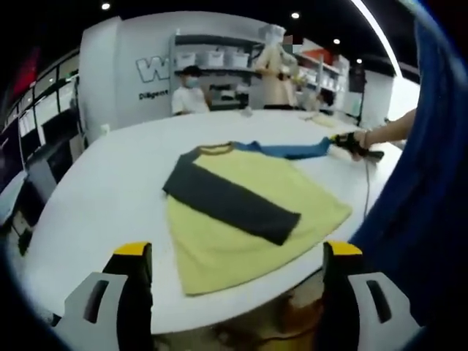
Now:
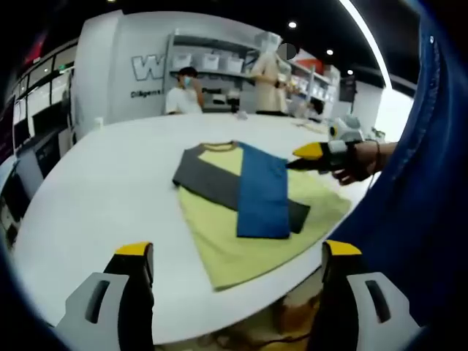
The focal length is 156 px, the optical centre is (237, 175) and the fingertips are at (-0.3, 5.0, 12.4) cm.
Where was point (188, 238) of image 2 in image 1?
[170, 247]
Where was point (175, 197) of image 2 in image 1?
[163, 205]
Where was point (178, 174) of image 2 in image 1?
[168, 182]
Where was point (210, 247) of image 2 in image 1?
[190, 257]
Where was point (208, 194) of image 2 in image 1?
[194, 203]
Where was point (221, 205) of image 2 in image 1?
[206, 214]
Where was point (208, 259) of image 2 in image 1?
[187, 268]
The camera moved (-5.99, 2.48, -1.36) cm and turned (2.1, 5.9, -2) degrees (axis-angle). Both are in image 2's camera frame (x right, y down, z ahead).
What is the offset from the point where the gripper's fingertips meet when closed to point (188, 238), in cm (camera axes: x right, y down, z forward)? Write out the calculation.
Same point in image 1: (170, 247)
Lens distortion: too large to triangulate
Depth by eye ≈ 21.4 cm
Right of the camera ≈ -7.5 cm
Down from the camera ≈ 9.5 cm
Offset = (right, down, depth) − fingertips = (-7.5, 9.5, 21.4) − (-0.3, 5.0, 12.4) = (-7.2, 4.5, 9.0) cm
Would closing now pinch that exact spot? no
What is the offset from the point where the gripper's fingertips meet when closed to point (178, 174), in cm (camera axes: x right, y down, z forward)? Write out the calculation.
Same point in image 1: (168, 182)
Lens distortion: small
Without the rotation = (168, 182) rotated by (-2.1, -5.9, 2) degrees = (147, 185)
Disparity in x = 147 − 178 = -31 px
Pixels from centre = 147 − 237 = -90 px
Depth = (focal length × move right − pixels from centre × move ahead) ÷ disparity = (156 × (-5.99) − (-90) × (-1.36)) ÷ (-31) = (-934.44 − 122.4) ÷ (-31) = -1056.84 ÷ (-31) = 34.1 cm
Right of the camera ≈ -13.8 cm
Down from the camera ≈ -0.3 cm
Offset = (right, down, depth) − fingertips = (-13.8, -0.3, 34.1) − (-0.3, 5.0, 12.4) = (-13.5, -5.3, 21.7) cm
Would closing now pinch that exact spot? no
